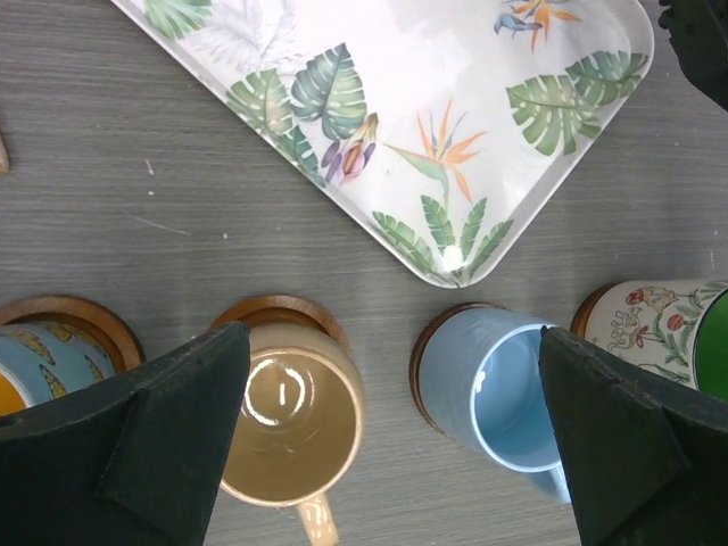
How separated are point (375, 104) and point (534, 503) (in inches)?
13.52

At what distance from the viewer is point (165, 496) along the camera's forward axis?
10.0 centimetres

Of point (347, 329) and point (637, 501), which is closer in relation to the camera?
point (637, 501)

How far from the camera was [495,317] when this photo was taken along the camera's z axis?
0.32 meters

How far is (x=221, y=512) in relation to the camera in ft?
1.14

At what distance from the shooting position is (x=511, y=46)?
1.278 feet

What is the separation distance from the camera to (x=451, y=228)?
379mm

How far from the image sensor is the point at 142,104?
1.128ft

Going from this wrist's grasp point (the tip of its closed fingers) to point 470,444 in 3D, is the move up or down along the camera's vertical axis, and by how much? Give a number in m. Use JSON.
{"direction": "down", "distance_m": 0.088}

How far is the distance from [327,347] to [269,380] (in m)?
0.08

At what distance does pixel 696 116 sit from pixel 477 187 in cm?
23.7

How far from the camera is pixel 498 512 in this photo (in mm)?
387

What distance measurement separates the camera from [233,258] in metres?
0.35

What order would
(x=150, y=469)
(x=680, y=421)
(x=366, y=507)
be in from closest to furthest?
(x=680, y=421), (x=150, y=469), (x=366, y=507)

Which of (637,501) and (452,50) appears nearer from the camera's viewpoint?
(637,501)

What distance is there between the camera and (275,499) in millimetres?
259

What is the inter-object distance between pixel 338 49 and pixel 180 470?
12.96 inches

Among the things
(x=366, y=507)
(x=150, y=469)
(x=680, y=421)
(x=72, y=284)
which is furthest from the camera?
(x=366, y=507)

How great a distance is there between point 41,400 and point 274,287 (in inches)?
6.36

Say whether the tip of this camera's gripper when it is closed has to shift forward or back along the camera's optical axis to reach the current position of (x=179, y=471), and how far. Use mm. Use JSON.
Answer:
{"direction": "back", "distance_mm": 44}

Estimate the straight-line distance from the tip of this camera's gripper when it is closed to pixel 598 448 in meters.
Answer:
0.07

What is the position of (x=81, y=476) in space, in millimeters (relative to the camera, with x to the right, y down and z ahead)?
(-41, 30, 75)

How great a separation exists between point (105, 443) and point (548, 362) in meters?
0.11

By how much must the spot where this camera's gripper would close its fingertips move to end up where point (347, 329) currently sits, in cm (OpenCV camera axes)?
(-2.0, 2.3, 21.8)

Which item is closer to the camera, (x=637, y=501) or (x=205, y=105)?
(x=637, y=501)

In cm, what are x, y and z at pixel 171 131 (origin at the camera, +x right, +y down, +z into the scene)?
(-13.1, -9.7, 34.7)

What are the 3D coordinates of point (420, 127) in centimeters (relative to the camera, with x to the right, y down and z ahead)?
(4.4, -11.1, 37.4)
